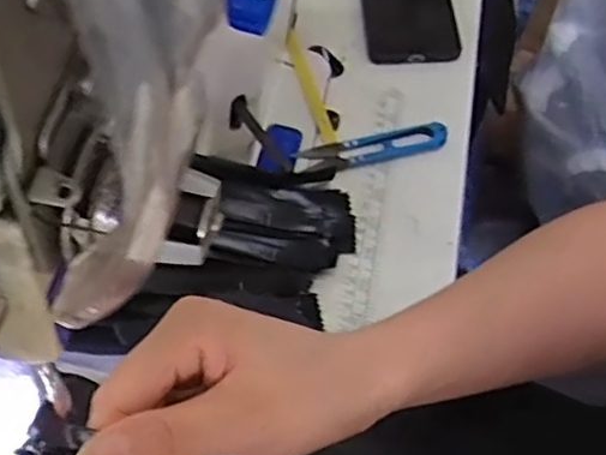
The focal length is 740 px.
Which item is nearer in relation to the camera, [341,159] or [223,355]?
[223,355]

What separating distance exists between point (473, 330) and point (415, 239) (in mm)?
184

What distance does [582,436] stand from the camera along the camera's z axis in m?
0.505

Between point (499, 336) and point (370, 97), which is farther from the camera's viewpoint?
point (370, 97)

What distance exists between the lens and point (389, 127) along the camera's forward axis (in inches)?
22.38

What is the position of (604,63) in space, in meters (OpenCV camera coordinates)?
(0.261, -0.143, 0.635)

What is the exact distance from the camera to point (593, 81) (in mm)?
642

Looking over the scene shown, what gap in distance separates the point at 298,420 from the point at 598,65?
496mm

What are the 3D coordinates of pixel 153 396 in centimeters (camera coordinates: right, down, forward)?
(-5.4, 6.1, 26.7)

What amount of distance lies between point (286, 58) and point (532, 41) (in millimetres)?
422

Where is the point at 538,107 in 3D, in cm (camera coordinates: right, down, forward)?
(21.8, -11.1, 67.9)

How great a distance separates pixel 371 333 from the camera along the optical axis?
0.320 m

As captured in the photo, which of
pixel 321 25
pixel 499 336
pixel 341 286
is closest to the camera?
pixel 499 336

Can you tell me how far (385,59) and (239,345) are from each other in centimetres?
38.8

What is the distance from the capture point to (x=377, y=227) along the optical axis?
51.5 cm

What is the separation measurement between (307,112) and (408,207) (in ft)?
0.376

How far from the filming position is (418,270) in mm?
497

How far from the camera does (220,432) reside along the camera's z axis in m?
0.262

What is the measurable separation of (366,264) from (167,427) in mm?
263

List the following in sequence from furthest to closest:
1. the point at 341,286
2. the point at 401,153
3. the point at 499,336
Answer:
1. the point at 401,153
2. the point at 341,286
3. the point at 499,336

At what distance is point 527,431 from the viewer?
500 millimetres

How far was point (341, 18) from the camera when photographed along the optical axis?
63.9 centimetres
